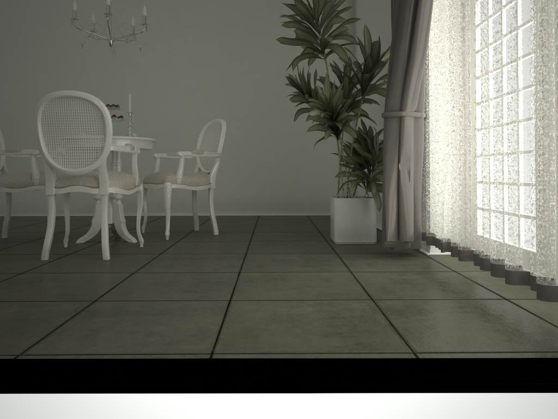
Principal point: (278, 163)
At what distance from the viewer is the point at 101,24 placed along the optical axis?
6.27m

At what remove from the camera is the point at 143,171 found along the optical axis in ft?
20.5

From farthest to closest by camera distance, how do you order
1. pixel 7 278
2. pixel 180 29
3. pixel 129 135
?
pixel 180 29 > pixel 129 135 > pixel 7 278

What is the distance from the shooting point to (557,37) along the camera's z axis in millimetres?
1687

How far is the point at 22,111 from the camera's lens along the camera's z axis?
6.24 meters

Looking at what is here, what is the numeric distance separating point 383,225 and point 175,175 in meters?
1.83

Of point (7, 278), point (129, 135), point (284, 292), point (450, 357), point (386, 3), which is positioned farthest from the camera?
point (386, 3)

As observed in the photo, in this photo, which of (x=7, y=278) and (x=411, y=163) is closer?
(x=7, y=278)

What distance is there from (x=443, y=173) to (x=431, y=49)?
31.3 inches

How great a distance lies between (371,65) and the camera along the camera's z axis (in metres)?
3.44

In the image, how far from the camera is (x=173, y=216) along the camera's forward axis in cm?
605

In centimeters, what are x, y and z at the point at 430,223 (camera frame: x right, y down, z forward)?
(95, 37, 301)

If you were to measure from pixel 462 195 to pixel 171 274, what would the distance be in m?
1.59

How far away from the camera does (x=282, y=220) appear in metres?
5.55

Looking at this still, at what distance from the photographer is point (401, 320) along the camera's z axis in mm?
1796

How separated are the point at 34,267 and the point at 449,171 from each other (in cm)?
246

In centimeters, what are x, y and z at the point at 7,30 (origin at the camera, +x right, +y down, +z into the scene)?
(-353, -174, 626)

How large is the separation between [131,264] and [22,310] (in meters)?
0.98

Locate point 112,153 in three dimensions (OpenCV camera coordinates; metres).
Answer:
(-1.39, -0.09, 4.01)

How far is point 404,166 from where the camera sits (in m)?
3.08

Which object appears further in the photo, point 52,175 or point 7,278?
point 52,175

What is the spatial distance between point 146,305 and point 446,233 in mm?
1679

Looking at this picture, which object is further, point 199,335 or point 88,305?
point 88,305
